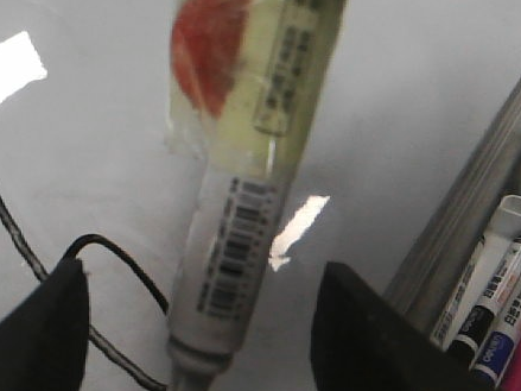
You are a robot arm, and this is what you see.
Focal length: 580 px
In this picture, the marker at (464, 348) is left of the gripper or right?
Right
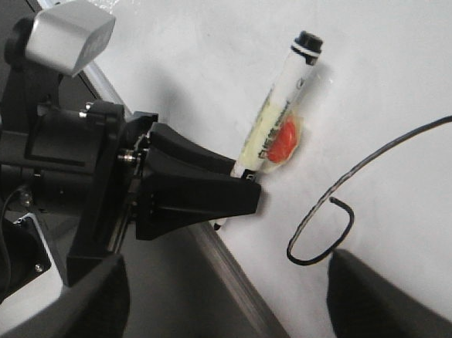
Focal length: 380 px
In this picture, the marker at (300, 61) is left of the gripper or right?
Right
